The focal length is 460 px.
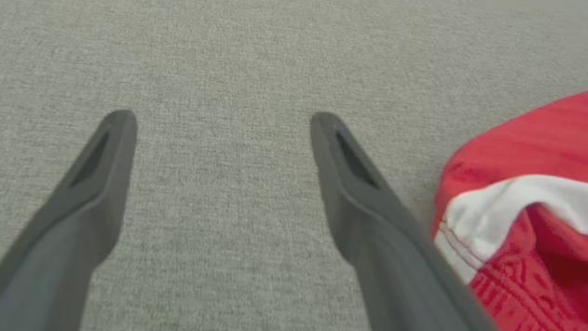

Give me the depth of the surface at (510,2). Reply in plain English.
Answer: The surface at (510,2) sits about 0.418 metres away.
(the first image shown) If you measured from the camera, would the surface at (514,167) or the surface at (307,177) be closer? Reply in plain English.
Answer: The surface at (514,167) is nearer the lens.
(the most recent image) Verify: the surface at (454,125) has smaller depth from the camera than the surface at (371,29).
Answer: Yep.
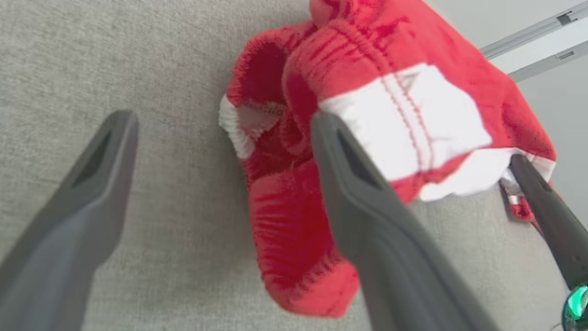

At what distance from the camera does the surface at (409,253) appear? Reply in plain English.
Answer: About 0.075 metres.
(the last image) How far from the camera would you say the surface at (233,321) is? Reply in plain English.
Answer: 0.191 metres or so.
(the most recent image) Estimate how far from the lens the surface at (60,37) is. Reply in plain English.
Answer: Estimated at 0.148 metres.
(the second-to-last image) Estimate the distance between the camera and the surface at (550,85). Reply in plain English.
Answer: Approximately 0.316 metres.
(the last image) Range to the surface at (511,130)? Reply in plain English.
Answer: Roughly 0.318 metres from the viewpoint.
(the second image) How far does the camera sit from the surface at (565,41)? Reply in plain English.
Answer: Looks like 1.201 metres.
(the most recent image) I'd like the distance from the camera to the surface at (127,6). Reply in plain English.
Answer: Maybe 0.175 metres.
